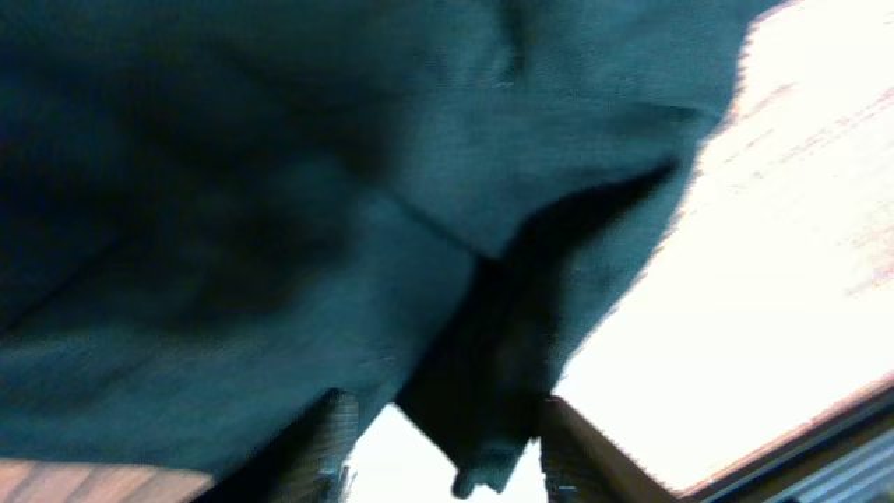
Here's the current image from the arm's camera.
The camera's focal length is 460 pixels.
1. The gripper should point straight at the garment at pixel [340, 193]. How far must it move in each in-plane direction, in cm?
2.7 centimetres left, 3.4 centimetres up
2. how far in front of the tool tip is the garment, along the approach
Use cm.
Roughly 4.1 centimetres
